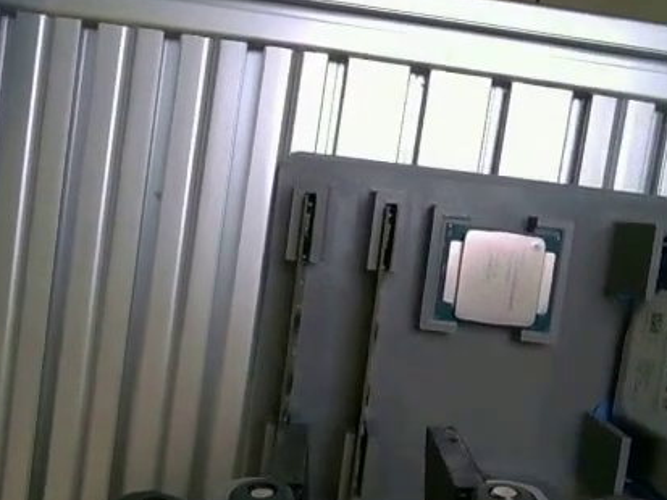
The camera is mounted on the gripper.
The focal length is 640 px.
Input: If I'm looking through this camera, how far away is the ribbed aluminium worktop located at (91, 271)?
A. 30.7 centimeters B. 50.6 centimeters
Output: A
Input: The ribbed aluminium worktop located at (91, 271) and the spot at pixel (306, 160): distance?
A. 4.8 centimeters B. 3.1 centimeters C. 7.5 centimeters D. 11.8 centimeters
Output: D
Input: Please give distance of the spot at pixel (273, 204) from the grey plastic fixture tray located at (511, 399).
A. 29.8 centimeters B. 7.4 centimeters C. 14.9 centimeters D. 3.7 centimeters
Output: C
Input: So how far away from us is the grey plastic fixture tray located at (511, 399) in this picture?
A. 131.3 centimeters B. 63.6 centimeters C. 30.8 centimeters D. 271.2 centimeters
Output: C
